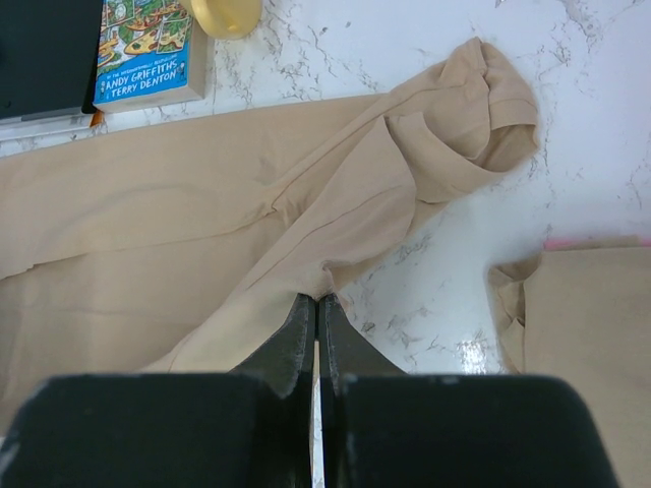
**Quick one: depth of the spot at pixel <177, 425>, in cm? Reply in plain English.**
The spot at pixel <177, 425> is at a depth of 3.2 cm.

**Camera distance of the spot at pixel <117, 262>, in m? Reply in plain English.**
Looking through the camera, the spot at pixel <117, 262> is about 0.431 m away.

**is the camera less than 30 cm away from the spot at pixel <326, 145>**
No

